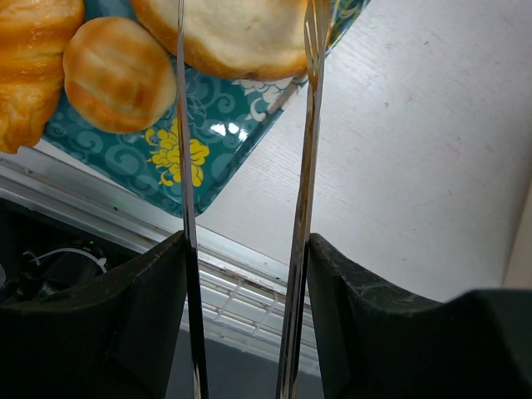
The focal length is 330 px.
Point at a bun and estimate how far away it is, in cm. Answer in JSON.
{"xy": [119, 71], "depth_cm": 22.0}
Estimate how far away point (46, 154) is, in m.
0.297
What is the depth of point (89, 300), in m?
0.071
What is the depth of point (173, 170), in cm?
30.0
